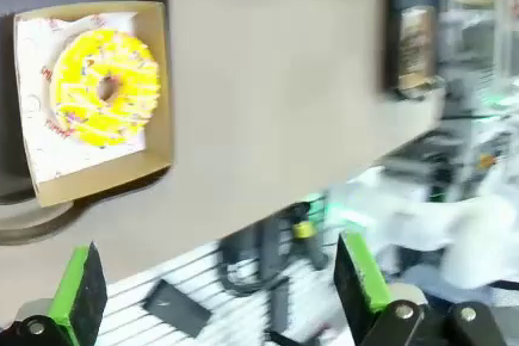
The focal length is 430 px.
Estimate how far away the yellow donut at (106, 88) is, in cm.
33.9
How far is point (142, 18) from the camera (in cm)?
36.0
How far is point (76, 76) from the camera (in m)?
0.31
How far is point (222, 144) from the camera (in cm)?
47.8
